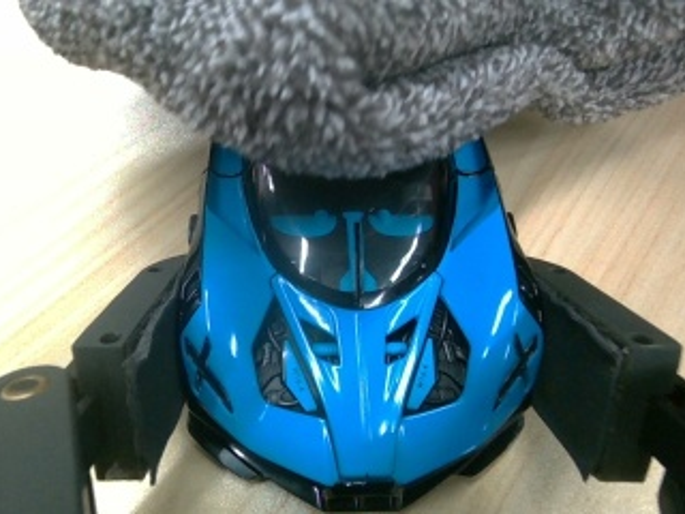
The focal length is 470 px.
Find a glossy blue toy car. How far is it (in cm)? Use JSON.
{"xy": [358, 318], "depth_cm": 7.5}
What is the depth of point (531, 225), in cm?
12.3
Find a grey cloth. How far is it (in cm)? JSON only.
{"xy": [343, 86], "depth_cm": 7.1}
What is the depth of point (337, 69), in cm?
7.0
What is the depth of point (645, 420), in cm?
6.1
